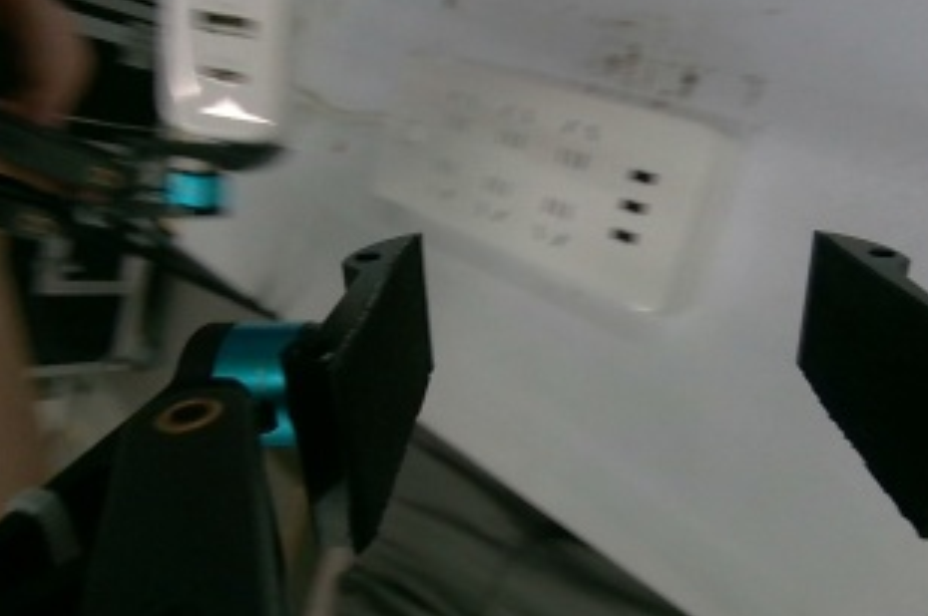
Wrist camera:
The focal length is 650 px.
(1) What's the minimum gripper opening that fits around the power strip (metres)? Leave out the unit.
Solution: 0.089
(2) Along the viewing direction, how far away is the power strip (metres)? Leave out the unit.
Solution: 0.314
